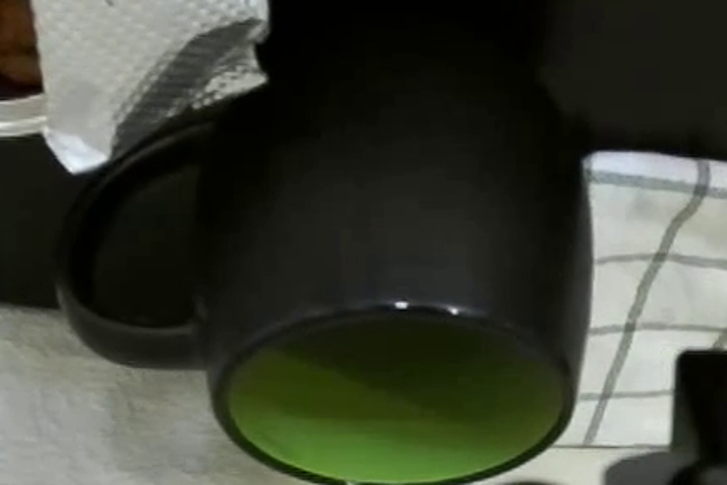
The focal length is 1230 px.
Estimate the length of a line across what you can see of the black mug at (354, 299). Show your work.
True span ≈ 11.5 cm
Edges: (211, 397), (579, 147)
Span in pixels = √((579 − 211)² + (397 − 147)²) = 445 px
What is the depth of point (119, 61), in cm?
24.9
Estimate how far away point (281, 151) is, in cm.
28.8
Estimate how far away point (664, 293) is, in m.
0.433
